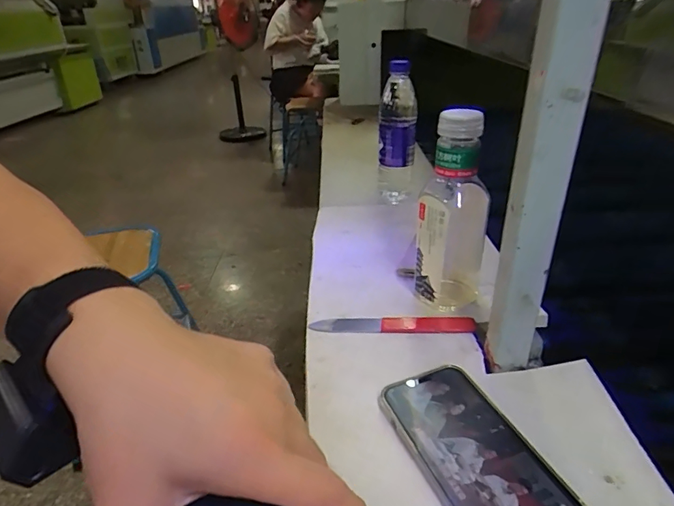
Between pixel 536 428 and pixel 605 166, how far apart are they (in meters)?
0.892

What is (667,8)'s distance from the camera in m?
0.329

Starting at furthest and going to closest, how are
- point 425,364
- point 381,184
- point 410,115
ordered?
1. point 381,184
2. point 410,115
3. point 425,364

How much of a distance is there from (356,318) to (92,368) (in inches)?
12.08

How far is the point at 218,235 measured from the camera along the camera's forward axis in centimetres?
207.6

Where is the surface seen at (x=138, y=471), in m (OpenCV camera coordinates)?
(-0.084, 0.092, 0.192)

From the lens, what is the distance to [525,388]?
394 millimetres

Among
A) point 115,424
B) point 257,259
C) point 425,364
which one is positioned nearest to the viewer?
point 115,424

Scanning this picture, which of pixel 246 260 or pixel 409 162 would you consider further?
pixel 246 260

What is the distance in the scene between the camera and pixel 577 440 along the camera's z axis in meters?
0.346

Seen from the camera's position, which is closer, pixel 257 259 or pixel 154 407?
pixel 154 407

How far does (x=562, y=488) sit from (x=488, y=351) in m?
0.132

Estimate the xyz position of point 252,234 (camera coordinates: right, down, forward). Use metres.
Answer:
(-0.368, -0.081, 1.986)

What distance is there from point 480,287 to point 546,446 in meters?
0.207

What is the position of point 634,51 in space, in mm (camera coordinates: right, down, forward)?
(246, -166, 377)

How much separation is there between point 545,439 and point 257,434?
0.249m

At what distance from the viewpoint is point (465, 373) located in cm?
39.7

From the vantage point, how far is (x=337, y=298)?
1.731 ft

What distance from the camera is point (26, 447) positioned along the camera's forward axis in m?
0.223

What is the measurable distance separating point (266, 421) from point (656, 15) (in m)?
0.388

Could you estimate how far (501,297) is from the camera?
392 mm

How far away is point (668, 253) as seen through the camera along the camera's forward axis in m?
0.779

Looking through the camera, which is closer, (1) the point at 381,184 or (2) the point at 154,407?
(2) the point at 154,407
